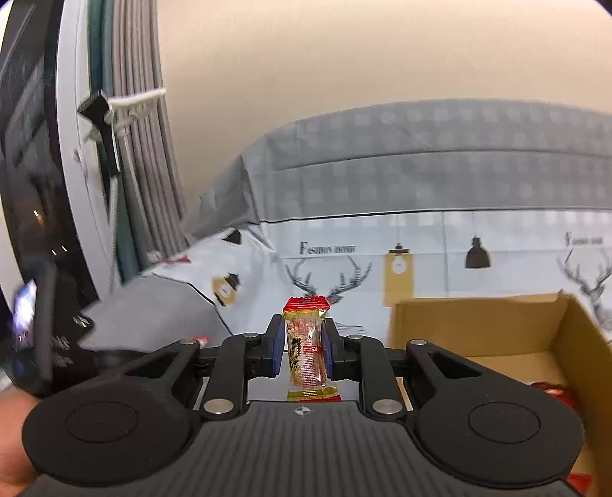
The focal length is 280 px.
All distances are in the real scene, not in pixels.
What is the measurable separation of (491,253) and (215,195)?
0.695m

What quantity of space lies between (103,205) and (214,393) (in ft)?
3.583

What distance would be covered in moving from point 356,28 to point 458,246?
65.5cm

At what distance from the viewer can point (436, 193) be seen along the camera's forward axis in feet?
1.768

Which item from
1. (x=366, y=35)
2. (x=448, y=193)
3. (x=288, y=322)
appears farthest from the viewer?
(x=366, y=35)

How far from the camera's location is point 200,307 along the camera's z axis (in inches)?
18.20

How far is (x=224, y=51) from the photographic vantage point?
758 mm

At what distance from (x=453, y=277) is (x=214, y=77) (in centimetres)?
93.9

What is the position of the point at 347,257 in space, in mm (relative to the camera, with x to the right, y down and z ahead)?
(88, 3, 596)

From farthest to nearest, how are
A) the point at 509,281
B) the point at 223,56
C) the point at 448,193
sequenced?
the point at 223,56 → the point at 448,193 → the point at 509,281

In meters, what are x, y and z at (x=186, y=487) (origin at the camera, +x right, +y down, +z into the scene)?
(-0.020, 0.038, 0.032)

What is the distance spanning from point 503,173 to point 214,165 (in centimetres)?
88.0

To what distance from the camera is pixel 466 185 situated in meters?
0.512

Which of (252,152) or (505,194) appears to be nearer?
(505,194)

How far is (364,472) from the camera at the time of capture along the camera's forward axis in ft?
0.125

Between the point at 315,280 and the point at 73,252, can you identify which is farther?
the point at 73,252

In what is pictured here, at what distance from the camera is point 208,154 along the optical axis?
928 millimetres

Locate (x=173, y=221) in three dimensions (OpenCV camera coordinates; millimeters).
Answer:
(-487, -130, 974)

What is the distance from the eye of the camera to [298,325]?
5.29 inches

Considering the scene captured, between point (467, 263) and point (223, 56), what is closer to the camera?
point (467, 263)

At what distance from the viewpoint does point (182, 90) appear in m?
0.861

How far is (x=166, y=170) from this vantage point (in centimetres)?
93.3

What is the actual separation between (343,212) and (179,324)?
402 mm
